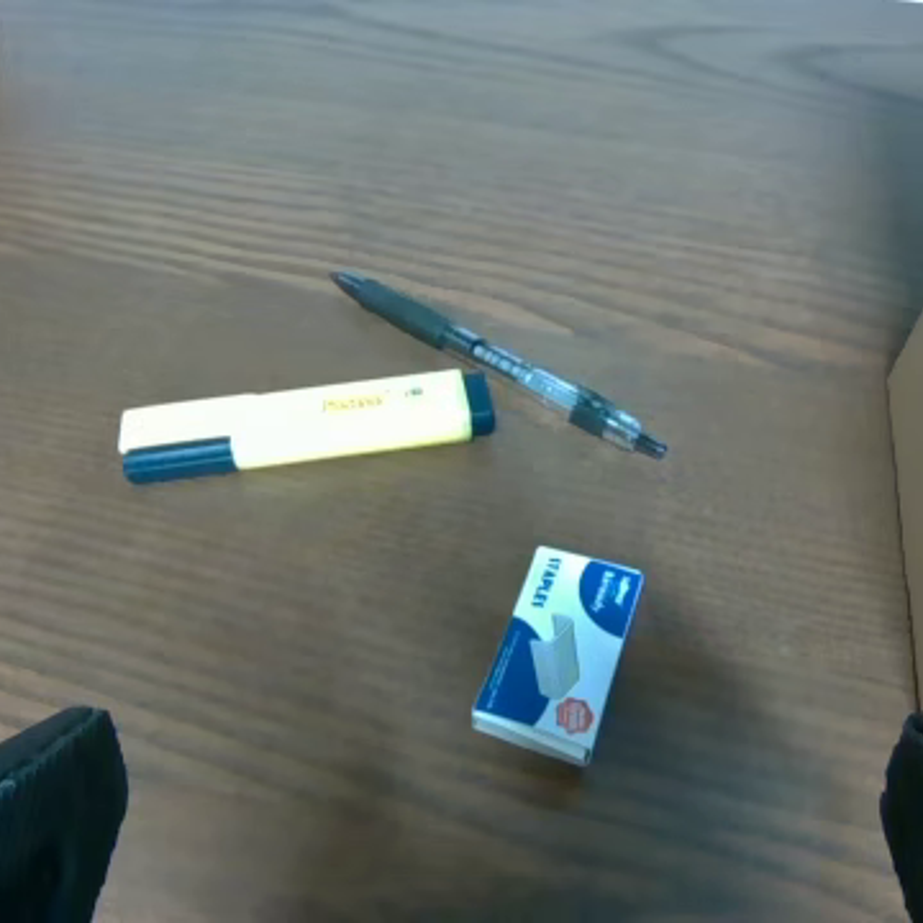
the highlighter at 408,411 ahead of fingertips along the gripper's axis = 17.6 cm
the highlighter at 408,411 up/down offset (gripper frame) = 3.1 cm down
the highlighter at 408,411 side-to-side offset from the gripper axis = 2.8 cm left
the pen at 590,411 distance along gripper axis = 18.7 cm
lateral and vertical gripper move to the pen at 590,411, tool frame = 3.1 cm right, then 3.5 cm down
